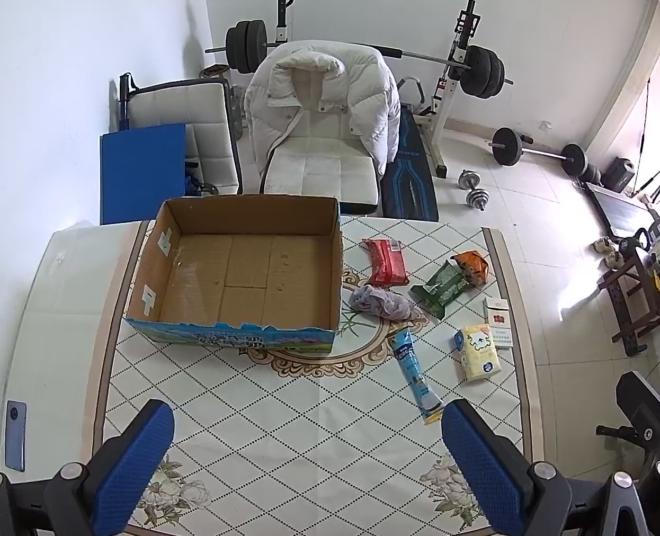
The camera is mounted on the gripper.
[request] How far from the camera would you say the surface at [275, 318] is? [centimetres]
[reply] 57.0cm.
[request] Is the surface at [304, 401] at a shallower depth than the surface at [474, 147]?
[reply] Yes.
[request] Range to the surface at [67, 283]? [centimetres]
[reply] 58.0cm.
